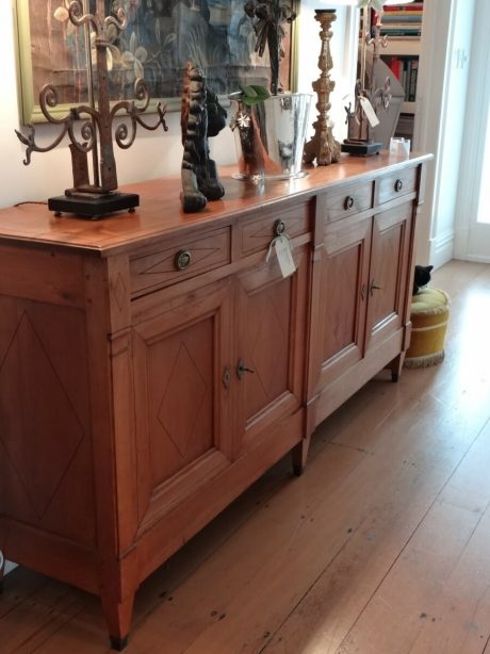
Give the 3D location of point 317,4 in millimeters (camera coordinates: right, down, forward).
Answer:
(274, -1212, 2877)

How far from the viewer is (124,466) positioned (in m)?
1.57

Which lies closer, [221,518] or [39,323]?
[39,323]

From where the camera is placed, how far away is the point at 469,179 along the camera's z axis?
4961mm

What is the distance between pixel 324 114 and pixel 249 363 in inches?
41.9

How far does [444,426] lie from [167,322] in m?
1.50

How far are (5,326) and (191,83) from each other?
68 cm

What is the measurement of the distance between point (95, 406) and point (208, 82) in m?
1.23

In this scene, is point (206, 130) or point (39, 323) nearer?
point (39, 323)

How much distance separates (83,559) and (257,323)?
73cm

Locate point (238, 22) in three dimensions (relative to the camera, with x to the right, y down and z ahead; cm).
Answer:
(-2, -96, 240)

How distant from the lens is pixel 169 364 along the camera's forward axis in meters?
1.68

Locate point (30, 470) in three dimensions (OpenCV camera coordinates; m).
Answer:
(-0.47, 0.31, 1.68)

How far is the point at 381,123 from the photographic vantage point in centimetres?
424

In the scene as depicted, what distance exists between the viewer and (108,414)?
151 cm

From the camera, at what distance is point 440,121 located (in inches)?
171

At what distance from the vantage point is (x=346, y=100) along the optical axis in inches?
125

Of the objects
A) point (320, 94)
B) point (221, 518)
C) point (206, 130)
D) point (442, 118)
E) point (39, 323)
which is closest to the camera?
point (39, 323)

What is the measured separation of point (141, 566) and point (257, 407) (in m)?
0.58

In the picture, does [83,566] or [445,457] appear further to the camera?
[445,457]

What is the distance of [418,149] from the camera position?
14.5 ft

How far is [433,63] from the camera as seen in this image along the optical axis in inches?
167

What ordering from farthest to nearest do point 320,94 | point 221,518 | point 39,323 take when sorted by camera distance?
point 320,94
point 221,518
point 39,323
